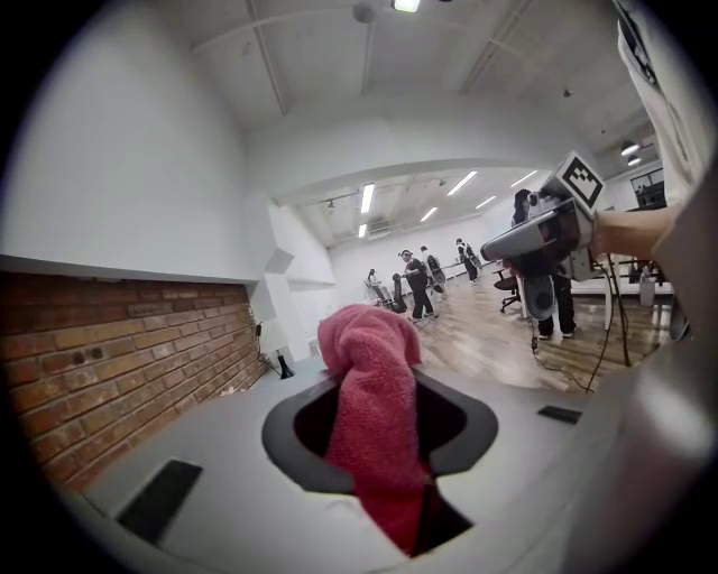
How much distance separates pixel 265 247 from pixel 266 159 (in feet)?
2.955

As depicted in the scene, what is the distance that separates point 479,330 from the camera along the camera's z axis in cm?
206.5

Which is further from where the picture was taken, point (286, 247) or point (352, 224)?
point (352, 224)

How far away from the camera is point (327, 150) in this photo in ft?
4.246

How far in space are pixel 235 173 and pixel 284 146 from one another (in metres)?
0.547

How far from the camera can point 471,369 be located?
4.573 feet

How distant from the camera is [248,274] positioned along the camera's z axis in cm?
102.7

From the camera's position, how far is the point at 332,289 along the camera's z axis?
14.865 feet

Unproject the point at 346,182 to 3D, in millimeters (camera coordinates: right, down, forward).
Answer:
(-201, -925, 1437)

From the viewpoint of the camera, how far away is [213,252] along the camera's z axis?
0.712 meters

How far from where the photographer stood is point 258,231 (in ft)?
3.725

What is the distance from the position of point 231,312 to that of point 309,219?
321.9 cm

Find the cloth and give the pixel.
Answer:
[376, 416]

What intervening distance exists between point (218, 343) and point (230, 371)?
0.169m

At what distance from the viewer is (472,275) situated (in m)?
4.603

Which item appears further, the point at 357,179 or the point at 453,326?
the point at 453,326

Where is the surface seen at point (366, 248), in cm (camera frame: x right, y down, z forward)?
(-3.5, -90.5, 460.8)

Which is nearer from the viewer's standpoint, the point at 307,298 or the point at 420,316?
the point at 307,298
